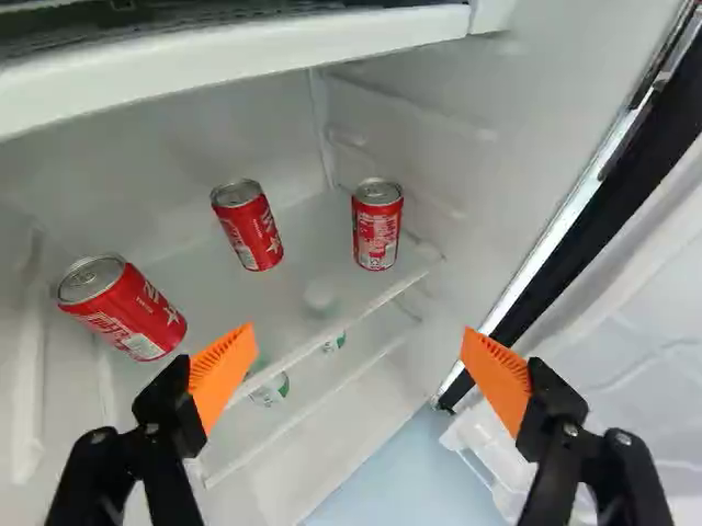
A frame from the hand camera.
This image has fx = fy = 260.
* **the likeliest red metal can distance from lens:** 28.2 cm
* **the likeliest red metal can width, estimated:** 5.4 cm
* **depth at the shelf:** 35.7 cm
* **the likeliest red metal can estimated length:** 11.1 cm
